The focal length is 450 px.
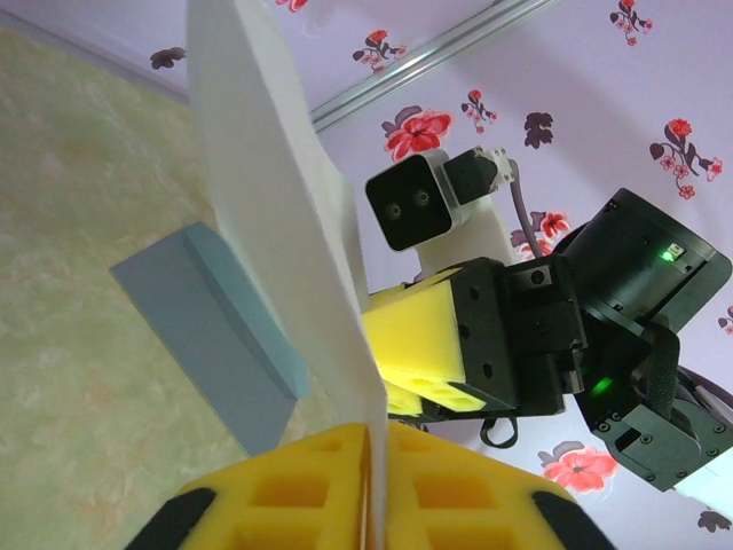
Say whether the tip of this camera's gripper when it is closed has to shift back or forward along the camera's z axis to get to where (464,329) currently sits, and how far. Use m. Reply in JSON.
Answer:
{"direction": "forward", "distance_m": 0.062}

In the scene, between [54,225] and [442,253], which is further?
[54,225]

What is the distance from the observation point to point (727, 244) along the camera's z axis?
65.0 centimetres

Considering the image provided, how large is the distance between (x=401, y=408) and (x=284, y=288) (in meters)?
0.12

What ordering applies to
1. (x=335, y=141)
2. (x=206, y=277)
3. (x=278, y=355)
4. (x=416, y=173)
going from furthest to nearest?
(x=335, y=141)
(x=278, y=355)
(x=206, y=277)
(x=416, y=173)

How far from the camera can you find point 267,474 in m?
0.07

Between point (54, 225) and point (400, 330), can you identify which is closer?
point (400, 330)

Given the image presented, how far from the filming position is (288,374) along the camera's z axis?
19.35 inches

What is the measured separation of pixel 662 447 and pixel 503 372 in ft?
0.47

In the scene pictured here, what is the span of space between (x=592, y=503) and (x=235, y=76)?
33.14 inches

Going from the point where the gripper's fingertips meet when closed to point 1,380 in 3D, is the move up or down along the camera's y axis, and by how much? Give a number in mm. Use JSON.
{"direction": "down", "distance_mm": 29}

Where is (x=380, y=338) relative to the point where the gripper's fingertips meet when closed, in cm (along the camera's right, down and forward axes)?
(0.4, -0.9, 5.4)

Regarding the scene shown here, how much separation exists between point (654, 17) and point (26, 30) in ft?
2.55

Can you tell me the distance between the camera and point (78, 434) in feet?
0.88

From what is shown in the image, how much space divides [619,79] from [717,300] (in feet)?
1.18

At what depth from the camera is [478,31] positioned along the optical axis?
70.4 cm

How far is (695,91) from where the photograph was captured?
0.65 m

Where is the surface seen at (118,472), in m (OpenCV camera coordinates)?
(-0.157, 0.125, 0.282)

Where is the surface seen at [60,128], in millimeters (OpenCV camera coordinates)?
(-241, -115, 351)

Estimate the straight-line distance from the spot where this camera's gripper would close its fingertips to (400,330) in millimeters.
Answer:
57

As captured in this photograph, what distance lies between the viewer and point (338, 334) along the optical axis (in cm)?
7.9

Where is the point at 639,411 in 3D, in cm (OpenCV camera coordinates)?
(14.5, 7.3, 23.6)

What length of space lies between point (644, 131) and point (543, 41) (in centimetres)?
20.6

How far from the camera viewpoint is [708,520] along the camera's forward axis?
65.8cm

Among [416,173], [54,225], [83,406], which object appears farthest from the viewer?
[54,225]

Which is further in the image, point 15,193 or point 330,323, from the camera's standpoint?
point 15,193

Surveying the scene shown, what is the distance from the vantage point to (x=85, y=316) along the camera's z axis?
1.003 feet
